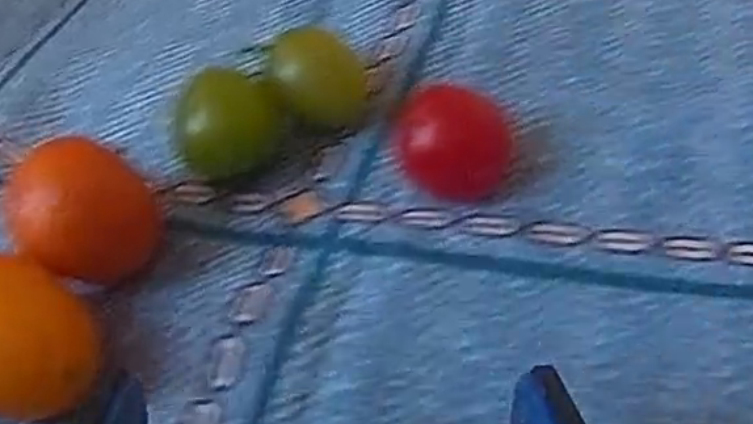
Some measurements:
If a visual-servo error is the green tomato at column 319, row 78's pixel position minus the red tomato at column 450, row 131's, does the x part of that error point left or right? left
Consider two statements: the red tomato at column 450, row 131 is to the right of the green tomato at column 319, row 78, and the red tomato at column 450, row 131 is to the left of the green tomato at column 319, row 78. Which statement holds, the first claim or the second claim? the first claim
